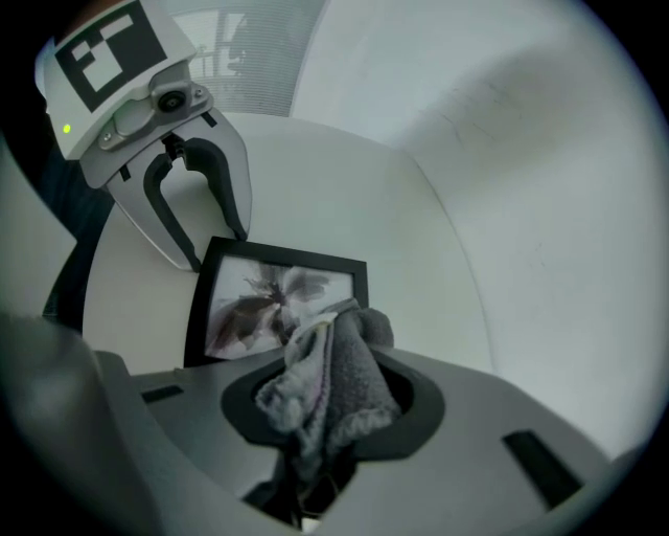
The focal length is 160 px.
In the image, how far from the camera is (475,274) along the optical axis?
0.885 ft

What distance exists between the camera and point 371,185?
0.24m

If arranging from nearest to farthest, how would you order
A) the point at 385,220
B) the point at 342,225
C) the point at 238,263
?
the point at 238,263 < the point at 342,225 < the point at 385,220

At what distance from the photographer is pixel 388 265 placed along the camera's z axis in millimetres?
193

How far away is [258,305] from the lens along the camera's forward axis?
0.394 feet

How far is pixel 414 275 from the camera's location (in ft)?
0.67

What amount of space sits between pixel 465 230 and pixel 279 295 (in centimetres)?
38.4

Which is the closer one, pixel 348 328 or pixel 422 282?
pixel 348 328

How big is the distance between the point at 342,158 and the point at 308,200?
13.3 cm

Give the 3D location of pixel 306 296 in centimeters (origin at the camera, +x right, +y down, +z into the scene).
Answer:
(-2.5, 2.9, 13.7)

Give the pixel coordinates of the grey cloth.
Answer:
[331, 383]

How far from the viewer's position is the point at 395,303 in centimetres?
17.7

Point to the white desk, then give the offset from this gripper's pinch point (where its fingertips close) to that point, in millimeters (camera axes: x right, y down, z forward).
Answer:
(345, 187), offset (22, -166, 111)

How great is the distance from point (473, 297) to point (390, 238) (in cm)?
22.3

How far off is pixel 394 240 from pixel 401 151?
0.36 meters

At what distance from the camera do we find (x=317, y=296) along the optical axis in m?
0.14

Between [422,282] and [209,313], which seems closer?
[209,313]

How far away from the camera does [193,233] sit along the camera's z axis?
0.12 m

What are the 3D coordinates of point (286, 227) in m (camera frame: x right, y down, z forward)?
(-0.051, -0.039, 0.161)
